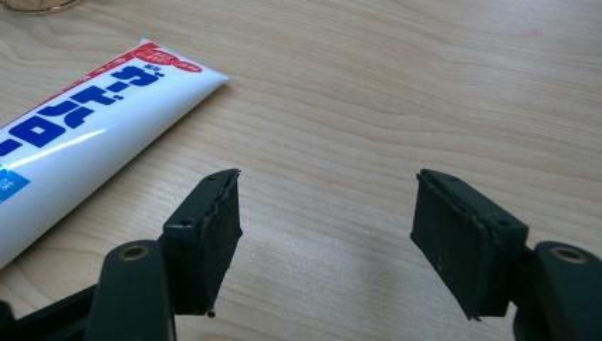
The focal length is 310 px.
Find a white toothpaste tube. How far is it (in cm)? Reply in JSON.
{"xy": [75, 138], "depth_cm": 12.3}
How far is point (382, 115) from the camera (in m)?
0.16
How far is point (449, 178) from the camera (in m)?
0.09
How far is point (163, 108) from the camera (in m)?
0.14
